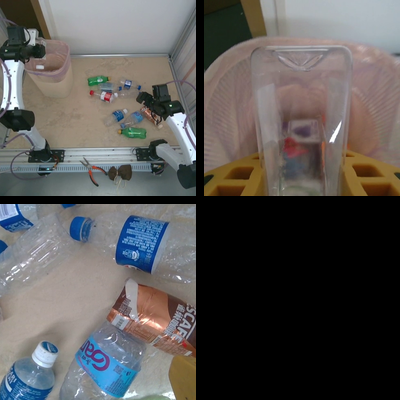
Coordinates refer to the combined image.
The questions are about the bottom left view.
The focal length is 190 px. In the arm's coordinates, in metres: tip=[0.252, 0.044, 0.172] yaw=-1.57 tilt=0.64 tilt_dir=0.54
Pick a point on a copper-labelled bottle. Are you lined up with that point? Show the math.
Copper-labelled bottle: at (163, 321)
Going straight down, the gripper lands at: (117, 335)
Gap right in the image ≈ 0.045 m
Gap up in the image ≈ 0.016 m
Image right, in the arm's axes = (cos(yaw), sin(yaw)) = (cos(-1.57), sin(-1.57)) = (0.001, -1.000)
Image up, in the arm's axes = (-sin(yaw), cos(yaw)) = (1.000, 0.001)
Move = gap right × image right + gap up × image up = 0.045 × (0.001, -1.000) + 0.016 × (1.000, 0.001) = (0.016, -0.045) m
New position = tip + move = (0.252, 0.044) + (0.016, -0.045) = (0.268, -0.001) m
Distance to move = √(0.016² + (-0.045)²) = 0.048 m
Lined up (within 0.02 m)? 0.048 ≥ 0.02, so no
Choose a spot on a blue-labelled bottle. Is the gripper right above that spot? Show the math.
Blue-labelled bottle: at (103, 365)
Going straight down, the gripper lands at: (117, 335)
Gap right in the image ≈ -0.015 m
Gap up in the image ≈ -0.034 m
Image right, in the arm's axes = (cos(yaw), sin(yaw)) = (cos(-1.57), sin(-1.57)) = (0.001, -1.000)
Image up, in the arm's axes = (-sin(yaw), cos(yaw)) = (1.000, 0.001)
Move = gap right × image right + gap up × image up = -0.015 × (0.001, -1.000) + (-0.034) × (1.000, 0.001) = (-0.034, 0.015) m
New position = tip + move = (0.252, 0.044) + (-0.034, 0.015) = (0.218, 0.059) m
Distance to move = √((-0.034)² + 0.015²) = 0.037 m
Lined up (within 0.02 m)? 0.037 ≥ 0.02, so no
